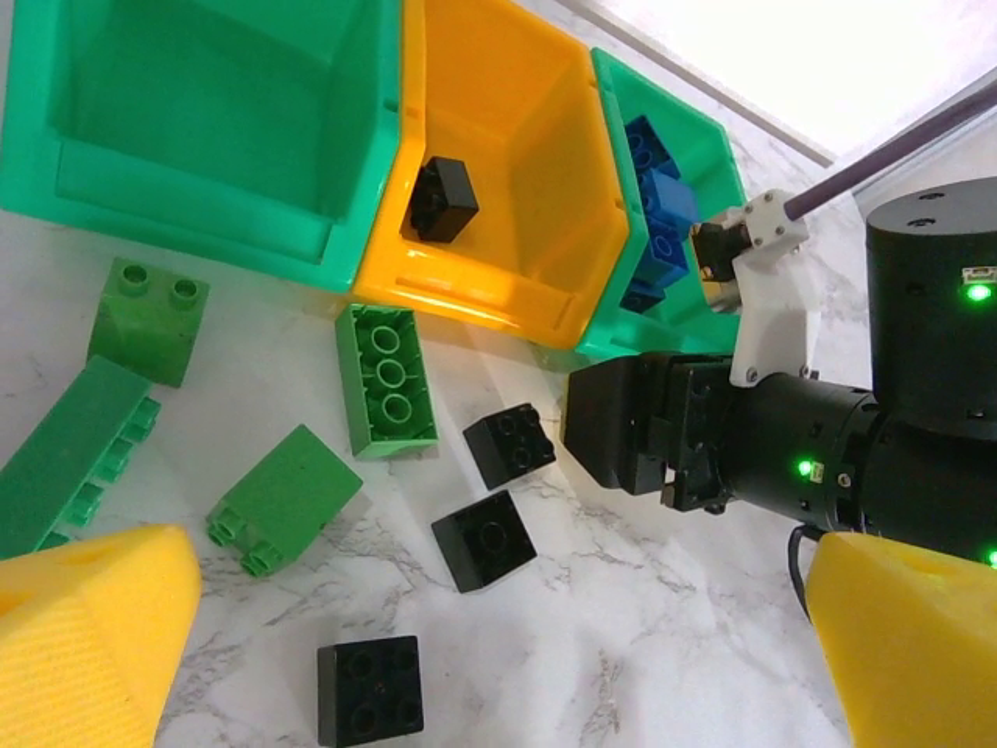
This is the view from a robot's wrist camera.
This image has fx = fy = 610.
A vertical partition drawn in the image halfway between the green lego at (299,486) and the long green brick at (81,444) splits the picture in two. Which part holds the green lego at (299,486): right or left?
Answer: Right.
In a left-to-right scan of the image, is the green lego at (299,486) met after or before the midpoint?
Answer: Before.
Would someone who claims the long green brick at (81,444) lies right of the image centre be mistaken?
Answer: Yes.
